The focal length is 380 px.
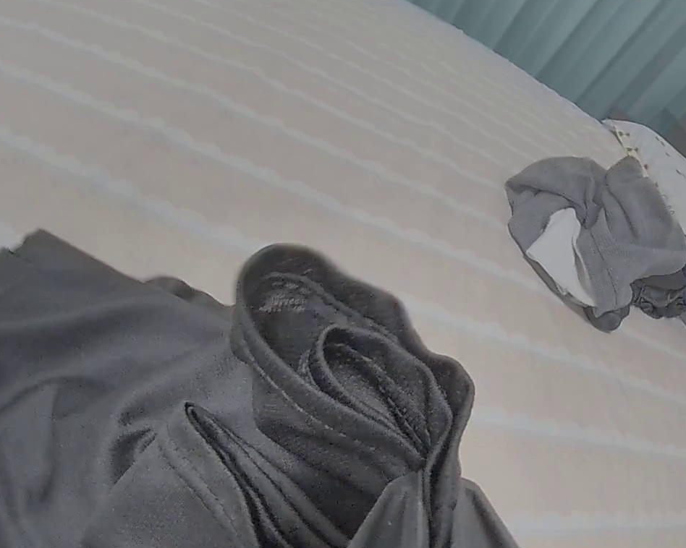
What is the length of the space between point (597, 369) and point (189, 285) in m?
0.37

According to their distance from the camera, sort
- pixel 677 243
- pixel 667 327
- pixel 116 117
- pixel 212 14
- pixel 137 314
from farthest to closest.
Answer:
pixel 212 14
pixel 667 327
pixel 677 243
pixel 116 117
pixel 137 314

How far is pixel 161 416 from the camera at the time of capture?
6.76 inches

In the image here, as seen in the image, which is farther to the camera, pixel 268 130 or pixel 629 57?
pixel 629 57

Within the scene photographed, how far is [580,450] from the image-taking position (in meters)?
0.25

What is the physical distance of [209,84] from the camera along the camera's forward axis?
1.238 ft

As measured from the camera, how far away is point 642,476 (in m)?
0.25

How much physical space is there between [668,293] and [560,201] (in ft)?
0.74

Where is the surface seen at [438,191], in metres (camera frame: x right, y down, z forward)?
(0.101, -0.091, 0.396)

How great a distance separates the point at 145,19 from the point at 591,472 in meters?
0.71

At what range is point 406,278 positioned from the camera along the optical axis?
30.4 centimetres

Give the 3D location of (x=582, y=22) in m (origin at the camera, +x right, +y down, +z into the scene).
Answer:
(0.840, -0.980, 1.066)

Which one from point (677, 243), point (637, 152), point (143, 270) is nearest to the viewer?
point (143, 270)

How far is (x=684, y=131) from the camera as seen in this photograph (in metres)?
1.06

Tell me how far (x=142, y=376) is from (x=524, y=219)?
1.280 feet

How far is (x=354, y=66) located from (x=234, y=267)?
408 mm

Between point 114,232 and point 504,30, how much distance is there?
1516 millimetres

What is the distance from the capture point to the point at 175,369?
0.18 m

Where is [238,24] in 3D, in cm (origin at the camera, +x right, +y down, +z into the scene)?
(-16.3, -35.2, 48.8)

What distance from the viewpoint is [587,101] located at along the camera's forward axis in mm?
1274

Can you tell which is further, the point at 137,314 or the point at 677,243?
the point at 677,243

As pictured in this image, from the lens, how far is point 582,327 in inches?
13.50

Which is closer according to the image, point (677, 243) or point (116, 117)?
point (116, 117)
